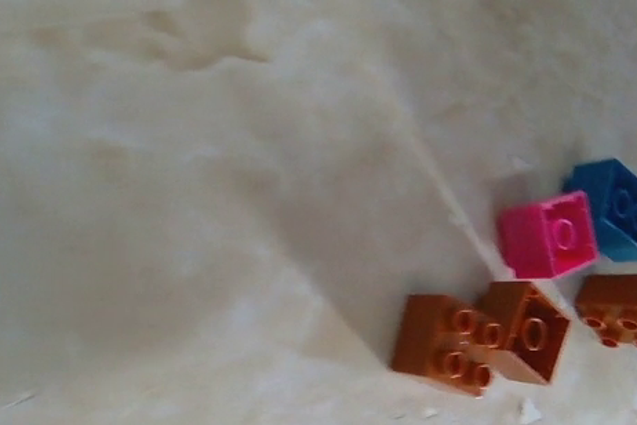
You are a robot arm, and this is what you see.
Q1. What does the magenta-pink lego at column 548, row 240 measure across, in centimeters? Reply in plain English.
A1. The magenta-pink lego at column 548, row 240 has a width of 4 centimeters.

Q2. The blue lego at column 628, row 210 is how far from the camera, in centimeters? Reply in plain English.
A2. From the viewpoint of this photo, the blue lego at column 628, row 210 is 25 centimeters away.

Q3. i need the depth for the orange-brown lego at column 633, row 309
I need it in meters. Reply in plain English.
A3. The camera is separated from the orange-brown lego at column 633, row 309 by 0.24 meters.

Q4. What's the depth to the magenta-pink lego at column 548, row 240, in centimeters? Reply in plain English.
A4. The distance from the camera to the magenta-pink lego at column 548, row 240 is 22 centimeters.

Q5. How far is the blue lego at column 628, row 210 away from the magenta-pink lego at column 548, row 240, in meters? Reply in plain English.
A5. In the real scene, the blue lego at column 628, row 210 and the magenta-pink lego at column 548, row 240 are separated by 0.07 meters, point to point.

